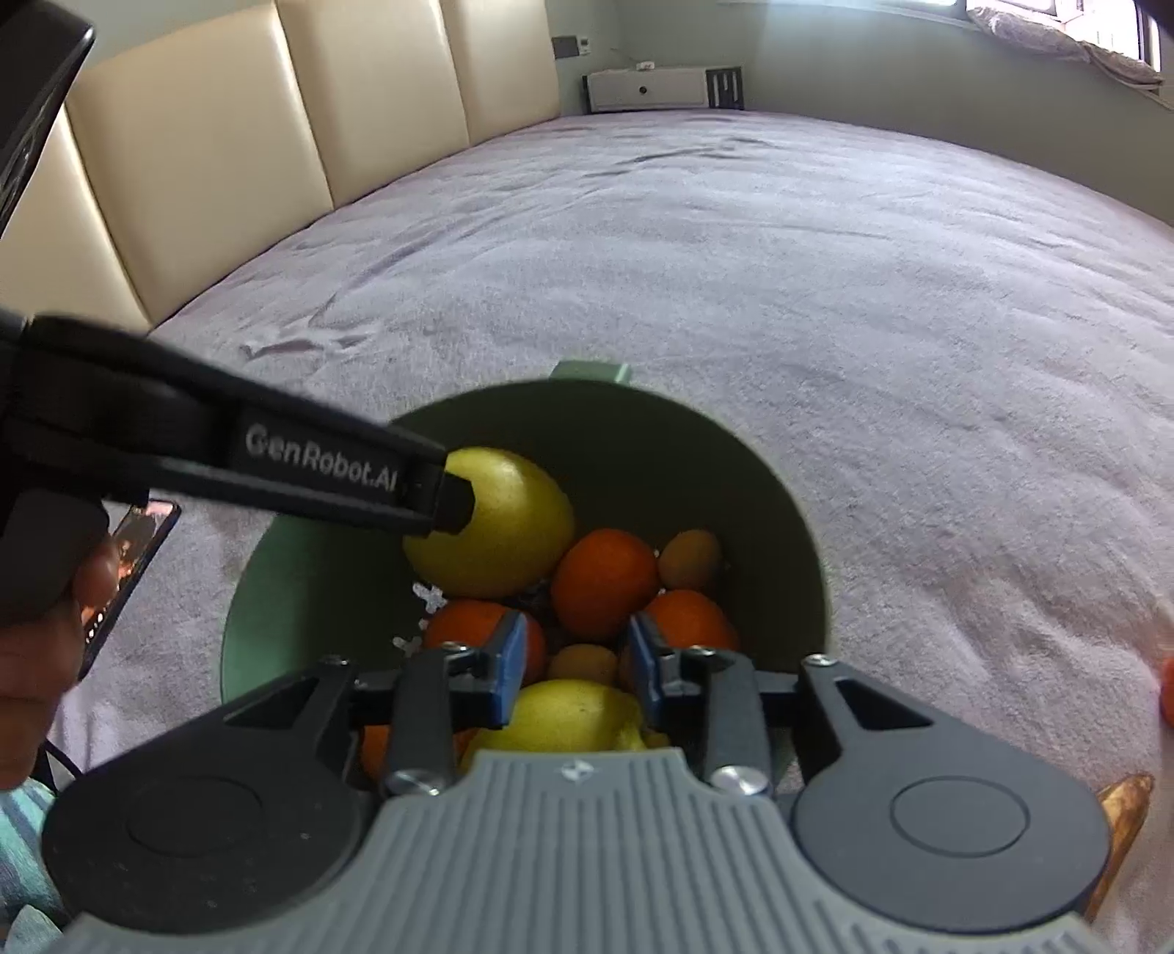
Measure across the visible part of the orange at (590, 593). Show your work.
True size ≈ 4.4 cm
Edge pixels: (562, 624), (641, 541)
Size in the image = √((641 − 562)² + (624 − 541)²) = 115 px
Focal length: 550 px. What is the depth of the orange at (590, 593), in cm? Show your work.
Depth = focal length × true size ÷ size in the image = 550 × 4.4 ÷ 115 = 21.0 cm
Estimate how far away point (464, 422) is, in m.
0.228
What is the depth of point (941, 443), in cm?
26.1
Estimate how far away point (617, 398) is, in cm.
21.3
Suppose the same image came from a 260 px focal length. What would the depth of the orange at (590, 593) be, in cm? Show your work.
Depth = focal length × true size ÷ size in the image = 260 × 4.4 ÷ 115 = 9.9 cm
